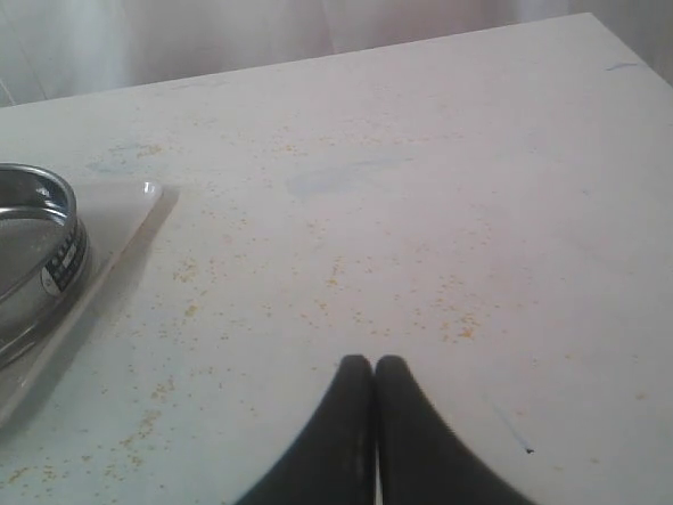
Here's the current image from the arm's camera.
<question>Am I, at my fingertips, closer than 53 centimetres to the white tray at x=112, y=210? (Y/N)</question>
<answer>Y</answer>
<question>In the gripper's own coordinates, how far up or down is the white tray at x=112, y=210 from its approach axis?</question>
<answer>down 5.9 centimetres</answer>
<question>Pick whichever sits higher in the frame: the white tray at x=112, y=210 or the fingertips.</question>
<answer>the white tray at x=112, y=210</answer>
